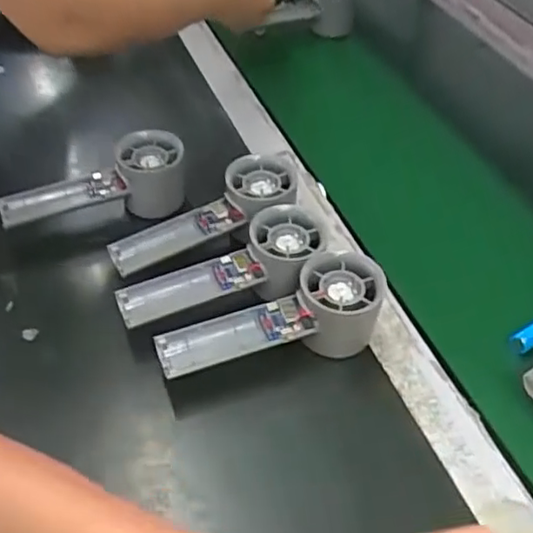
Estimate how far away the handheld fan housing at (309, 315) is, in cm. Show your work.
Edge pixels: (153, 339), (379, 311)
Real span ≈ 15.9 cm
Apparent span = sqrt((379 - 153)^2 + (339 - 311)^2) = 228 px
Focal length ≈ 620 px
Distance = focal length * real span / apparent span = 620 * 15.9 / 228 = 43.2 cm
